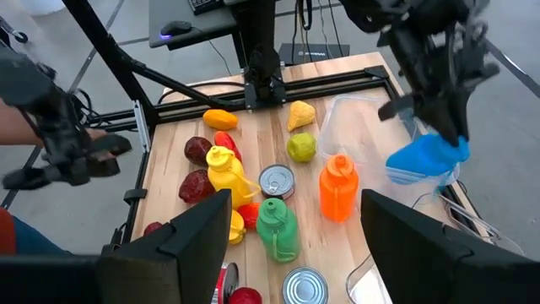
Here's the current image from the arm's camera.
My fingers vs the blue bottle at (426,156): how far apart, left to right, in inches? -> right: 10.1
if the hand moves 10 inches straight ahead, does it still fall short of the blue bottle at (426,156)
Yes or no? -> Yes
